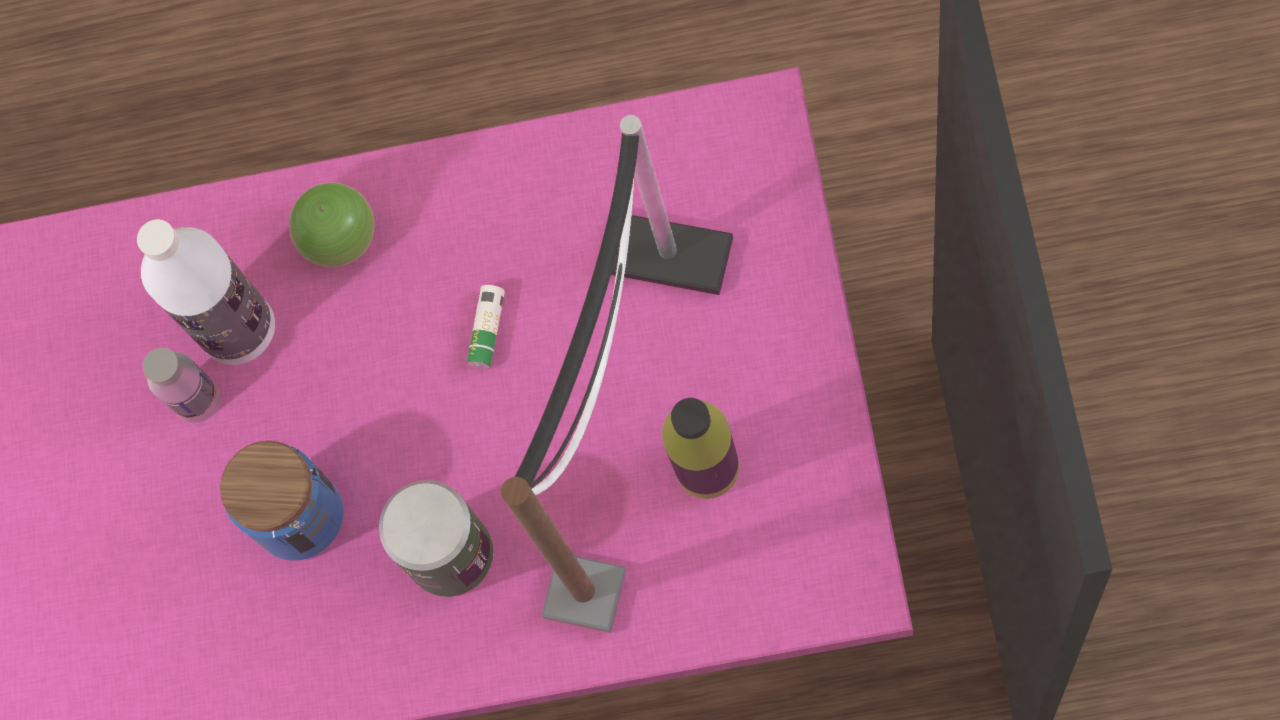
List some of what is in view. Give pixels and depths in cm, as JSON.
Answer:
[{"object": "jar", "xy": [281, 500], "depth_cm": 176.8}, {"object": "bottle", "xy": [181, 385], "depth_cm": 184.2}]

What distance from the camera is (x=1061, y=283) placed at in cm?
278.3

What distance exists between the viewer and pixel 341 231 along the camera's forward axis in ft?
6.191

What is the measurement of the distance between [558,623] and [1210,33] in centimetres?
146.8

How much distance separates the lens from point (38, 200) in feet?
9.809

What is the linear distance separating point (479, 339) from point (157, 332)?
295mm

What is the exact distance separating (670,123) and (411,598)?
1.561 feet

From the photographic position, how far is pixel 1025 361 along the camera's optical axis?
1.771m

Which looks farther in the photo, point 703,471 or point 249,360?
point 249,360

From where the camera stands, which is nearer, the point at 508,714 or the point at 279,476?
the point at 279,476

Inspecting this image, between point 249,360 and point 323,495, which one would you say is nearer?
point 323,495

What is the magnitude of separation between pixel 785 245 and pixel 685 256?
0.088 metres

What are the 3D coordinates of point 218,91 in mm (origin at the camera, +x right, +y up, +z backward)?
(-576, 367, -3009)

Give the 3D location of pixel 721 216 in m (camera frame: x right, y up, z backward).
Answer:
(0.071, 0.125, -1.916)

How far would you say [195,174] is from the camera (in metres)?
2.974

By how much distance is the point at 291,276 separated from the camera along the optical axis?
1947mm

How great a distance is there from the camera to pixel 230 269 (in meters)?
1.809

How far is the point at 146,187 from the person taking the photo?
2.977 m
